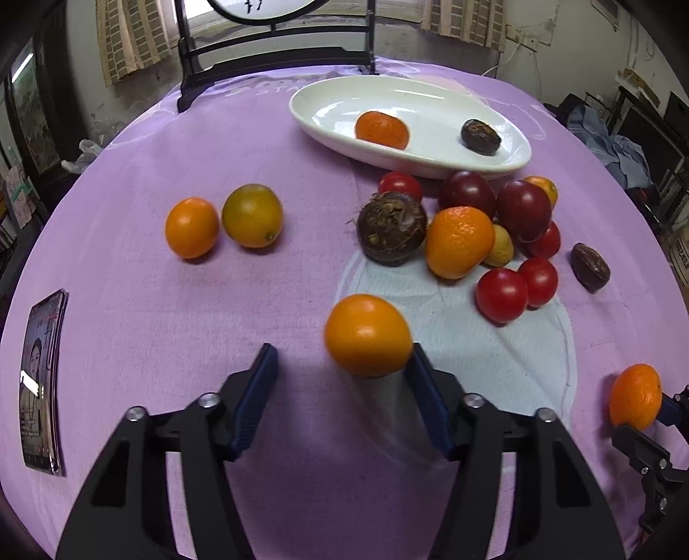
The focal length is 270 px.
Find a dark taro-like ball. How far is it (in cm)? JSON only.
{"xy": [391, 227], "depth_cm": 13.9}
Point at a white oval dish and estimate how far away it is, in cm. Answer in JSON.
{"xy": [431, 99], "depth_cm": 28.3}
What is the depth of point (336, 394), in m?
0.114
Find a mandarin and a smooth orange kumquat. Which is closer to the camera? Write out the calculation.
Mandarin: pixel (382, 129), depth ≈ 17.6 cm
Smooth orange kumquat: pixel (367, 335), depth ≈ 9.9 cm
Comparison: 9.9 < 17.6
Closer: smooth orange kumquat
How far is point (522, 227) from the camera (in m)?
0.130
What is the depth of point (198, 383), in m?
0.115
